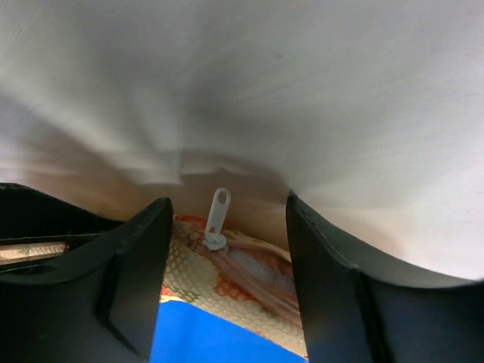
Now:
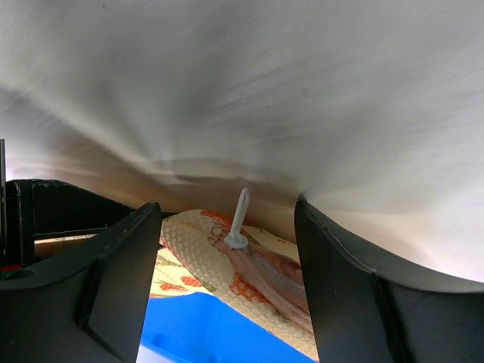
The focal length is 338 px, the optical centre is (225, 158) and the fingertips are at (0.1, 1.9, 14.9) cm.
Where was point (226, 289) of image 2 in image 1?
[209, 292]
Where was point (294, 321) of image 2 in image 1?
[281, 316]
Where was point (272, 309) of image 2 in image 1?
[259, 306]
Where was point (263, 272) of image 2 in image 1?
[247, 269]
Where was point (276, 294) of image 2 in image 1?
[262, 290]
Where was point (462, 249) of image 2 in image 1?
[439, 243]
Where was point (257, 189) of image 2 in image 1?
[246, 187]
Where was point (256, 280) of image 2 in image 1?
[240, 278]
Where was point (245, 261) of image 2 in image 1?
[227, 261]
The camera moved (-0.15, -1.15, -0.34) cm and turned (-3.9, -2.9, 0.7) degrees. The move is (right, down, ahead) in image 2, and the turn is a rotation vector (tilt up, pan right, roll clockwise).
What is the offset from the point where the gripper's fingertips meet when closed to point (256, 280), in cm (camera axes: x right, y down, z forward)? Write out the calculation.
In image 1: (240, 278)
Lens distortion: small
Corrected for the turn = (240, 278) rotated by (3.9, 2.9, -0.7) degrees = (258, 253)
Parallax in y = 253 − 280 = -27 px
Pixels from centre = 253 − 158 = 95 px
Depth = (focal length × move down − pixels from centre × move ahead) / parallax = (338 × (-1.15) − 95 × (-0.34)) / (-27) = (-388.7 − (-32.3)) / (-27) = -356.4 / (-27) = 13.2 cm
Right of the camera = (x − centre x) × depth / focal length = (256 − 225) × 13.2 / 338 = 1.2 cm
Down from the camera = (y − centre y) × depth / focal length = (280 − 158) × 13.2 / 338 = 4.8 cm
From the fingertips = (right, down, depth) − fingertips = (1.2, 4.8, 13.2) − (0.1, 1.9, 14.9) = (1.1, 2.9, -1.7) cm
Between the fingers? maybe
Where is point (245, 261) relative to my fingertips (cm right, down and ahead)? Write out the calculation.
In image 1: (227, 261)
Lens distortion: small
Corrected for the turn = (227, 261) rotated by (3.9, 2.9, -0.7) degrees = (245, 236)
Parallax in y = 236 − 261 = -25 px
Pixels from centre = 236 − 158 = 78 px
Depth = (focal length × move down − pixels from centre × move ahead) / parallax = (338 × (-1.15) − 78 × (-0.34)) / (-25) = (-388.7 − (-26.52)) / (-25) = -362.18 / (-25) = 14.5 cm
Right of the camera = (x − centre x) × depth / focal length = (245 − 225) × 14.5 / 338 = 0.9 cm
Down from the camera = (y − centre y) × depth / focal length = (261 − 158) × 14.5 / 338 = 4.4 cm
From the fingertips = (right, down, depth) − fingertips = (0.9, 4.4, 14.5) − (0.1, 1.9, 14.9) = (0.8, 2.5, -0.4) cm
Between the fingers? maybe
